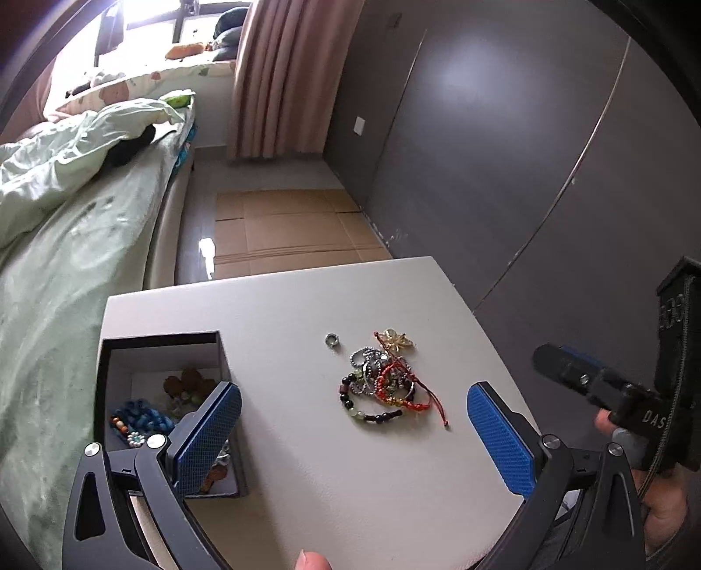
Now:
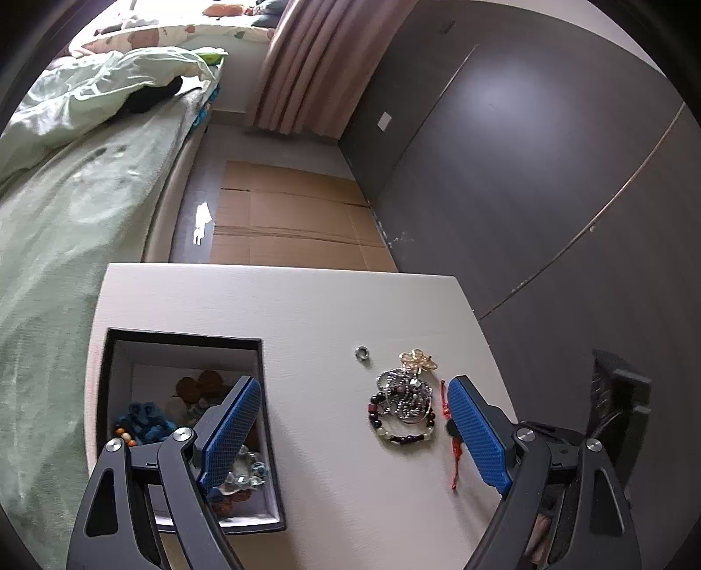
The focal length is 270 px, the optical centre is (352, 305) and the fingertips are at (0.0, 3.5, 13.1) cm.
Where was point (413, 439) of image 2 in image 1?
[389, 416]
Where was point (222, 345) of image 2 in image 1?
[189, 341]
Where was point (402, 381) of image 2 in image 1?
[377, 360]
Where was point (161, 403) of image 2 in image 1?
[150, 398]
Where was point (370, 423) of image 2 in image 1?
[341, 403]
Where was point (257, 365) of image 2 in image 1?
[220, 356]
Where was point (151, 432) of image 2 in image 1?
[141, 420]
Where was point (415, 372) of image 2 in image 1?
[392, 350]
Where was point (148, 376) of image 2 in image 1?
[143, 381]
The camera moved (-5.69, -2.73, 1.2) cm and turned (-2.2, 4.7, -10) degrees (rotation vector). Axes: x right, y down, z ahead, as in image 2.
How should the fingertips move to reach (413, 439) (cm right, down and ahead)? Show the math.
Same point in image 1: (389, 416)
Lens distortion: too large to triangulate
Depth by eye ≈ 21.5 cm
Right of the camera ≈ 5.4 cm
Down from the camera ≈ 12.0 cm
From the fingertips = (right, down, depth) − fingertips = (5.4, 12.0, 21.5) − (0.0, 3.5, 13.1) = (5.4, 8.5, 8.4) cm
Is that point where the fingertips would close? no
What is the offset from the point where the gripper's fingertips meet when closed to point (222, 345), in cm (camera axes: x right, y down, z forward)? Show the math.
Same point in image 1: (189, 341)
Lens distortion: too large to triangulate
Depth by eye ≈ 15.1 cm
Right of the camera ≈ -8.0 cm
Down from the camera ≈ 2.5 cm
From the fingertips = (right, down, depth) − fingertips = (-8.0, 2.5, 15.1) − (0.0, 3.5, 13.1) = (-8.0, -1.0, 2.0) cm
Is that point where the fingertips would close? no
